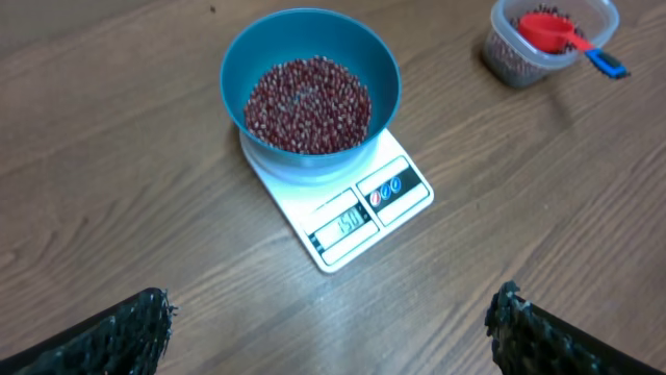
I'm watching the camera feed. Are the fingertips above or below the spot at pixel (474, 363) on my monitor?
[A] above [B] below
[A] above
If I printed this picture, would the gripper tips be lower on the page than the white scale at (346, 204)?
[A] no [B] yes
[B] yes
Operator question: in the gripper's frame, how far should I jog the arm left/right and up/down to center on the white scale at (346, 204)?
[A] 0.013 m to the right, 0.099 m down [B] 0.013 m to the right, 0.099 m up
[A] 0.013 m to the right, 0.099 m down
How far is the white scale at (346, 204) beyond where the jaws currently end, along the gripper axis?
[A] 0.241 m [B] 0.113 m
[A] 0.241 m
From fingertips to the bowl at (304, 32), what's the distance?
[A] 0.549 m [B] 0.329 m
[B] 0.329 m
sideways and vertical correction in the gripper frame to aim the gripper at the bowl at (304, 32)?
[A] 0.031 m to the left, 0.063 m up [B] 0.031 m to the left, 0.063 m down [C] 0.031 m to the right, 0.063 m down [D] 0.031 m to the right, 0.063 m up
[A] 0.031 m to the left, 0.063 m up
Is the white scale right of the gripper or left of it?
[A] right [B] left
[A] right
